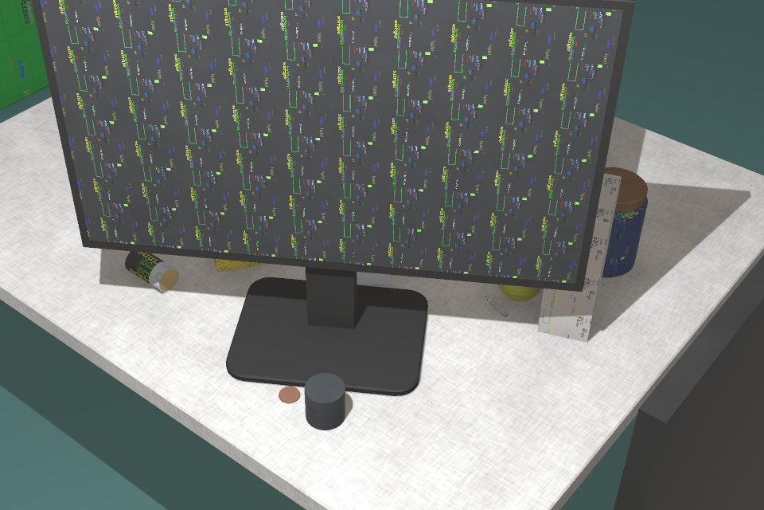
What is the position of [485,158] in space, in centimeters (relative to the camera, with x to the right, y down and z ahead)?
(10.4, -9.6, 108.8)

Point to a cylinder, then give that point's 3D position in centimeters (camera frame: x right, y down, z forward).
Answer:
(325, 401), at (-6.0, 15.3, 114.5)

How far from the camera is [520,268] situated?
1174 millimetres

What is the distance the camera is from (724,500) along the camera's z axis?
112.3 centimetres

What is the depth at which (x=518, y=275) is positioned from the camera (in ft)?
3.875

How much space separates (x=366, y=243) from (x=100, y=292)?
367 mm

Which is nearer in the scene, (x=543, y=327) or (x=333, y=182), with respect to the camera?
(x=333, y=182)

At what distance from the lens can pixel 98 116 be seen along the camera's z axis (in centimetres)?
111.1

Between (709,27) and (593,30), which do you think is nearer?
(593,30)

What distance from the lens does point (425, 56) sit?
102.2cm

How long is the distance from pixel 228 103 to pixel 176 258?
35.5 cm

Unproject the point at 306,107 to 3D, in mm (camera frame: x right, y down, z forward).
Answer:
(-74, -145, 1075)

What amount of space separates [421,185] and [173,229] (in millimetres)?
283

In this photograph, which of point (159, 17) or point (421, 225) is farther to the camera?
point (421, 225)

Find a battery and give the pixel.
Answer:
(152, 270)

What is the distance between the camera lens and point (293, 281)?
52.71 inches

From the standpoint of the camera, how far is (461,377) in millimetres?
1235

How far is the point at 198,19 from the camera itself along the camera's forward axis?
102.5cm

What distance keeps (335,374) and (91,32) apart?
1.476 feet
